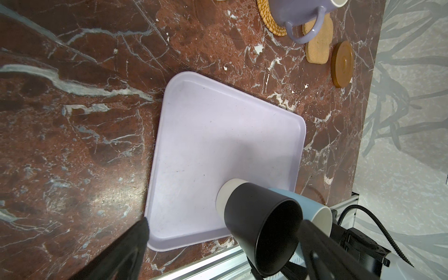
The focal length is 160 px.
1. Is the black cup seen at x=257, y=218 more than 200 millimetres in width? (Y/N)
N
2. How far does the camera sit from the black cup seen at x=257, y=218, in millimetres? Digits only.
180
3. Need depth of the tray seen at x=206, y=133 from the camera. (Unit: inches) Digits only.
9.1
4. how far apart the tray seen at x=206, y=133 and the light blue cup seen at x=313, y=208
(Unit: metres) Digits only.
0.191
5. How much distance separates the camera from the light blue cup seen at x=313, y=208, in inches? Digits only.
9.3
